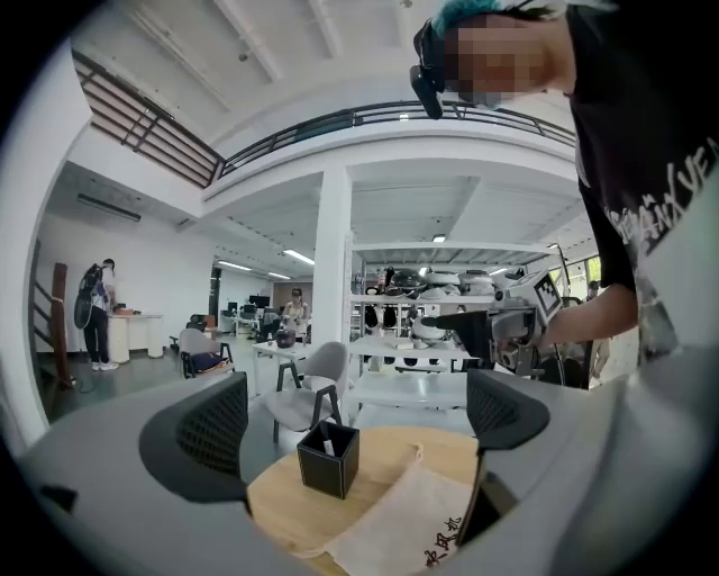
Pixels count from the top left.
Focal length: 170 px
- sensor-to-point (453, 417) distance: 1.46 meters
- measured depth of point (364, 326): 1.92 meters
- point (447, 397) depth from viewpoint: 1.22 meters
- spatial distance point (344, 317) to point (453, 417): 1.62 meters
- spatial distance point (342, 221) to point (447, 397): 1.75 meters
